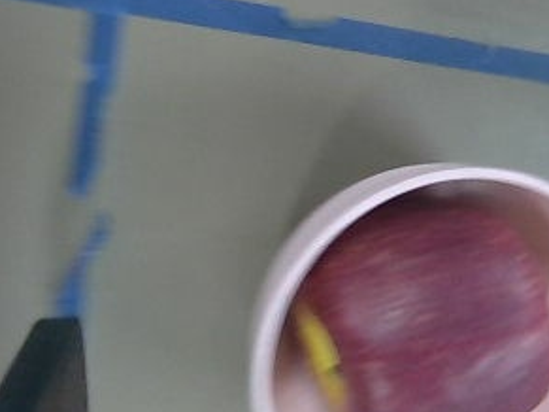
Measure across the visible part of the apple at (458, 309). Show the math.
Physical size: about 7.3 cm
Opposite edges: (322, 392), (541, 260)
Size in the image = sqrt((541 - 322)^2 + (392 - 260)^2) = 256 px
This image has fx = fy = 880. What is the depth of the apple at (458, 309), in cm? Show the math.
Distance from the camera = focal length * physical size / size in the image = 880 * 7.3 / 256 = 25.1 cm
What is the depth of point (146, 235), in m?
0.283
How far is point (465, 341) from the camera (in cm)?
24.5
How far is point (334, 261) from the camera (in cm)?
24.9
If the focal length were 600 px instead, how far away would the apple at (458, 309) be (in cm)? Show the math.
Distance from the camera = focal length * physical size / size in the image = 600 * 7.3 / 256 = 17.1 cm
